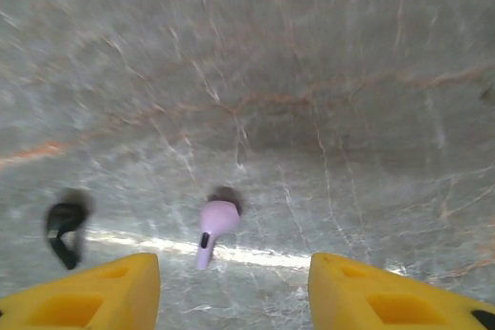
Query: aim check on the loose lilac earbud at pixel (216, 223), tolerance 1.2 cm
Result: no
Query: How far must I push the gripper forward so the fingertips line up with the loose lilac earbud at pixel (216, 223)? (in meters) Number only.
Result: 0.050
